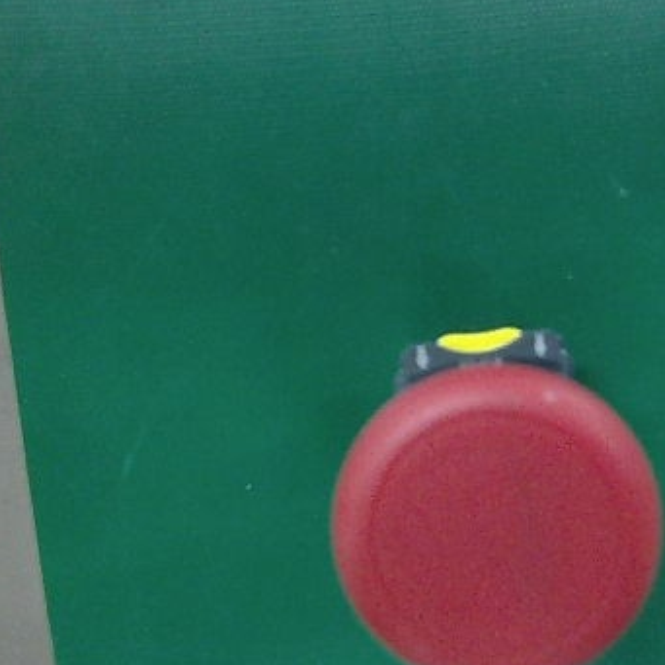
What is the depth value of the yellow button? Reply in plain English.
From the lens, the yellow button is about 168 mm away.
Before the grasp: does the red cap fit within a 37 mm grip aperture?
No
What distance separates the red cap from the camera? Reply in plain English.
In this image, the depth of the red cap is roughly 142 mm.
